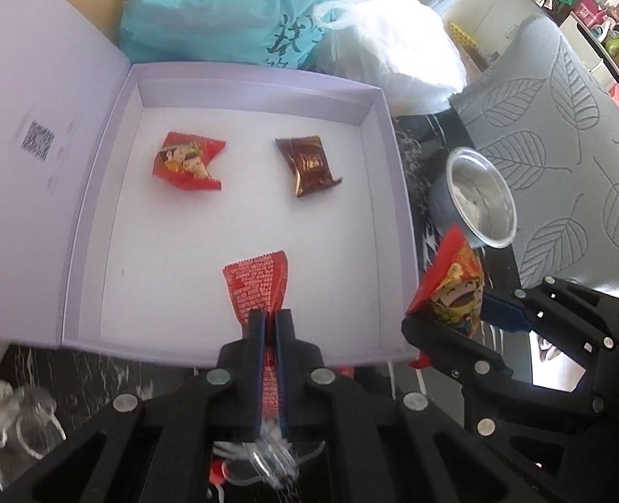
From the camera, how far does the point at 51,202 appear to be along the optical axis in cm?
12.0

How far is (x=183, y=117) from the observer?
0.228 meters

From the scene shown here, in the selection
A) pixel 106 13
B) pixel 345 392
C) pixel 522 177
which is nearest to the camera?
pixel 345 392

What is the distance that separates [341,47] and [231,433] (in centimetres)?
26.8

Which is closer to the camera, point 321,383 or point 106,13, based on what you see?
point 321,383

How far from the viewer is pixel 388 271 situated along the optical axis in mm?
224

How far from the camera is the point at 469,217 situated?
0.271 metres

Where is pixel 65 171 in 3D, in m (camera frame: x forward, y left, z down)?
(0.127, 0.143, -0.046)

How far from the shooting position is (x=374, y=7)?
0.636 feet

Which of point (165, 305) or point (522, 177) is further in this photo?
point (522, 177)

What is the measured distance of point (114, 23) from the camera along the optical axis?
14.7cm

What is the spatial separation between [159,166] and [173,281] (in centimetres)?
8.4

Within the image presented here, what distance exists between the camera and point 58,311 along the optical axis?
0.404 feet

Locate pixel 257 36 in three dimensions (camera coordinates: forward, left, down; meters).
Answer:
(0.162, 0.032, -0.146)

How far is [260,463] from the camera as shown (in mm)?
171

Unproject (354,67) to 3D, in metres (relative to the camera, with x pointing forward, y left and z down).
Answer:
(0.222, -0.044, -0.159)

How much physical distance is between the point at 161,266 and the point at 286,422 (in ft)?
0.556

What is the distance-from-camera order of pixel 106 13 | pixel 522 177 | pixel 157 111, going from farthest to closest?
1. pixel 522 177
2. pixel 157 111
3. pixel 106 13

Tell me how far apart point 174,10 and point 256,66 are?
0.079 meters

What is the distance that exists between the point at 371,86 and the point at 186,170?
0.167 metres

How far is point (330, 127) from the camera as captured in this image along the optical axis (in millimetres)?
261

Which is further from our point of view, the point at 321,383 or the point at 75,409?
the point at 75,409
